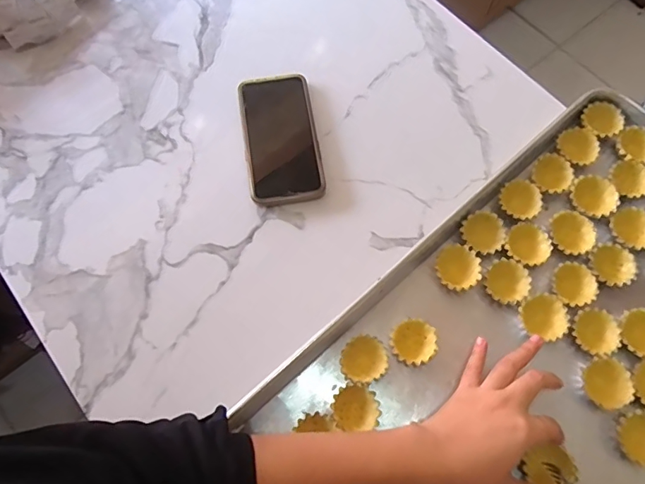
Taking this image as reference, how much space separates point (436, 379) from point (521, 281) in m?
0.127

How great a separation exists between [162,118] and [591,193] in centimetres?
47.7

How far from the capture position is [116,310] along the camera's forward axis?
1.531 ft

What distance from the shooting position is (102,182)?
1.698ft

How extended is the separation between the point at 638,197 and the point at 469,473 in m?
0.338

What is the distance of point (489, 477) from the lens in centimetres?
34.6

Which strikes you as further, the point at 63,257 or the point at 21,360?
the point at 21,360

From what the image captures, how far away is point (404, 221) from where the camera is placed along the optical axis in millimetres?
494

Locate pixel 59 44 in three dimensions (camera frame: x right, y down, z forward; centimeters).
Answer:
(-32.4, -24.4, 57.6)

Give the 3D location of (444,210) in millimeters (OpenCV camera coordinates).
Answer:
(130, -33, 497)

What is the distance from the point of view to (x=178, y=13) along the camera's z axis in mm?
584

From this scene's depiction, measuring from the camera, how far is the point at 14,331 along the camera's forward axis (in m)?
1.174

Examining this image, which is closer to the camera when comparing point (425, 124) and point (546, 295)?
point (546, 295)

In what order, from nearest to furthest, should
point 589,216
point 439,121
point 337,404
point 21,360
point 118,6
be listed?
1. point 337,404
2. point 589,216
3. point 439,121
4. point 118,6
5. point 21,360

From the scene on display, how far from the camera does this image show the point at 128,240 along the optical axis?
1.611 ft

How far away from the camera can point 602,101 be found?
0.515m

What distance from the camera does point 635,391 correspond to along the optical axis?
1.367 feet

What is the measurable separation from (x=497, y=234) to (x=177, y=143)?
0.363 metres

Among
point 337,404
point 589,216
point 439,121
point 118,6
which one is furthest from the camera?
point 118,6

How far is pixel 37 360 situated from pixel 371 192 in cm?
113.7

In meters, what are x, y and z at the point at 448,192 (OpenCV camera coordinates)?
(0.135, -0.053, 0.502)

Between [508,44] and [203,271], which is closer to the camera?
[203,271]

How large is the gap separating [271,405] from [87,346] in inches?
7.44
